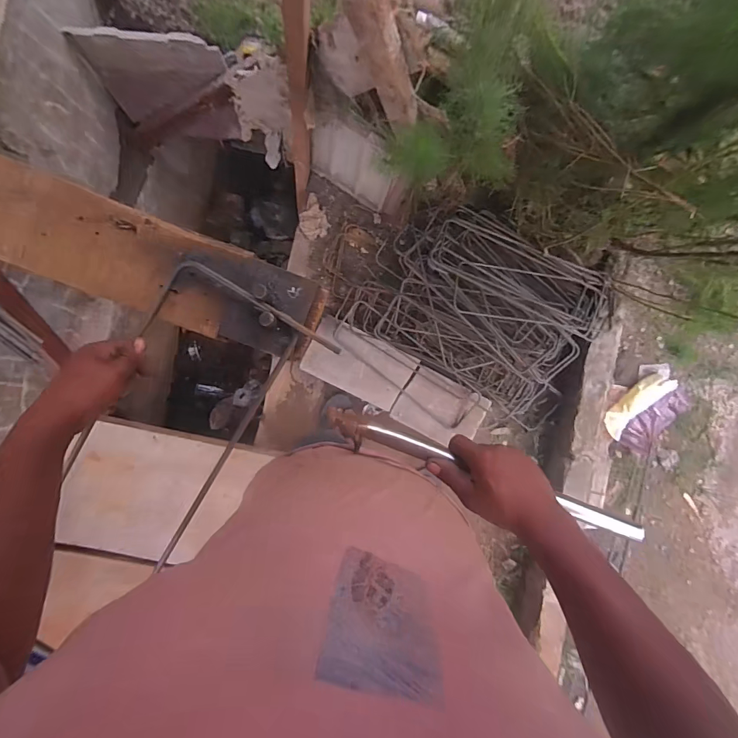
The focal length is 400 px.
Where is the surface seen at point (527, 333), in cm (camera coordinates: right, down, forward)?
(46.8, -10.8, 118.2)

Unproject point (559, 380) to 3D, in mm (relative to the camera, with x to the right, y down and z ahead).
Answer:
(582, 34, 1225)

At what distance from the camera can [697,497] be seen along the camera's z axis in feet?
4.44

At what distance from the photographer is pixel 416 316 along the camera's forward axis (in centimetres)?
129.8

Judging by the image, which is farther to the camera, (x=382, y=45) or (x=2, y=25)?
(x=2, y=25)

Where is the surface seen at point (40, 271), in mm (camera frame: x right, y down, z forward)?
(-380, -113, 446)

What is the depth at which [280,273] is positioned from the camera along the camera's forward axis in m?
0.46

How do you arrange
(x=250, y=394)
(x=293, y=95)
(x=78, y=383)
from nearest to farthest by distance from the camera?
(x=78, y=383), (x=293, y=95), (x=250, y=394)

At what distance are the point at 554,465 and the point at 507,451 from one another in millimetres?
963

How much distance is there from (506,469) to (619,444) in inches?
44.60

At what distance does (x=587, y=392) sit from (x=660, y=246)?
0.44m

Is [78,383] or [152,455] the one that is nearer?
[78,383]

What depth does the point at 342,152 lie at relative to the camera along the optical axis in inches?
42.56

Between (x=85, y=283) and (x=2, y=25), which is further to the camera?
(x=2, y=25)

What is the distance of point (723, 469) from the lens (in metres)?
1.31

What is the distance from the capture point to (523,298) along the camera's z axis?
45.36 inches

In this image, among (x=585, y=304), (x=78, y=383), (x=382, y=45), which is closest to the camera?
(x=78, y=383)

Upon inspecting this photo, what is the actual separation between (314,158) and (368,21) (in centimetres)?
65.7

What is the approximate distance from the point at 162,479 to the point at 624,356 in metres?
1.53

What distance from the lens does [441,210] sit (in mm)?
1081

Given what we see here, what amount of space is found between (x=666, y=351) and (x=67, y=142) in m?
1.84

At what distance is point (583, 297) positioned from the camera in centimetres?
112.5

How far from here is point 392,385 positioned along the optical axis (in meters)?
1.28
